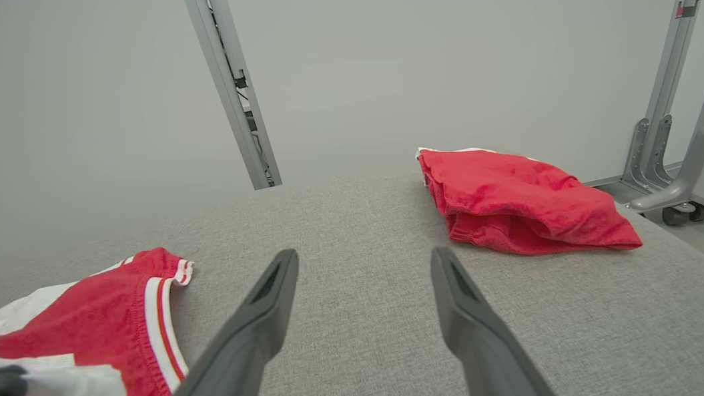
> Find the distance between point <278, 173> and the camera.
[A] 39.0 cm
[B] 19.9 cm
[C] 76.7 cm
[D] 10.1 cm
C
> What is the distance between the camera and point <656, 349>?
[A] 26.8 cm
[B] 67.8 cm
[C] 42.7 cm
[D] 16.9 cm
D
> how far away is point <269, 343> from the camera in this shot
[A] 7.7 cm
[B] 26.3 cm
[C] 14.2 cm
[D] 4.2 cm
A
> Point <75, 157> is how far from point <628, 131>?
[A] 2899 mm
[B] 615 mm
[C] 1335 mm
C
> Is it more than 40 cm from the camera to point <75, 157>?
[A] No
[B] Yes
B
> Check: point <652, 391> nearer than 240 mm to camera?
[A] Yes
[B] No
A
